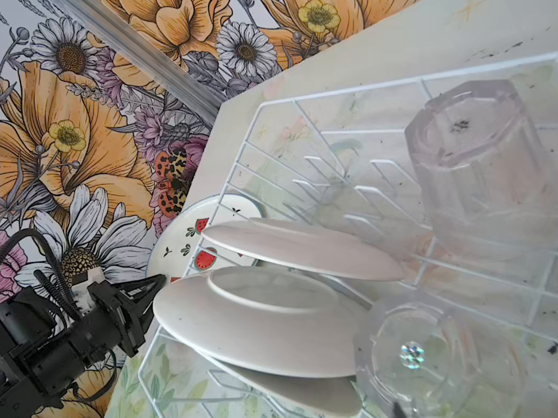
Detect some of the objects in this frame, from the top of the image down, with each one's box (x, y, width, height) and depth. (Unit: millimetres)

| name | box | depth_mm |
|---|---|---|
| white plate | [147, 194, 114, 86] | 713 |
| white plate | [203, 219, 202, 62] | 262 |
| white plate | [153, 267, 213, 111] | 245 |
| white plate | [212, 359, 149, 57] | 251 |

